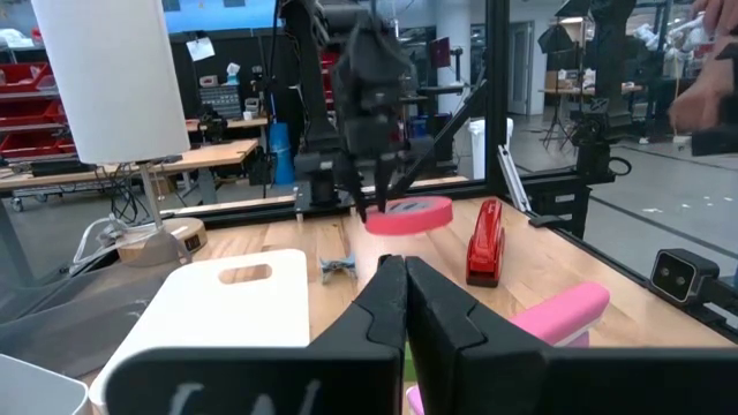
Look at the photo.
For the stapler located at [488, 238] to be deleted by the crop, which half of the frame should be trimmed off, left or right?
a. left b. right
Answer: b
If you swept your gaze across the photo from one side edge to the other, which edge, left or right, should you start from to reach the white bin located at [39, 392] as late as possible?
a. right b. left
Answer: a
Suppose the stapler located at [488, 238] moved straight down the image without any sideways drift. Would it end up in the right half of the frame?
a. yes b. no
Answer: a
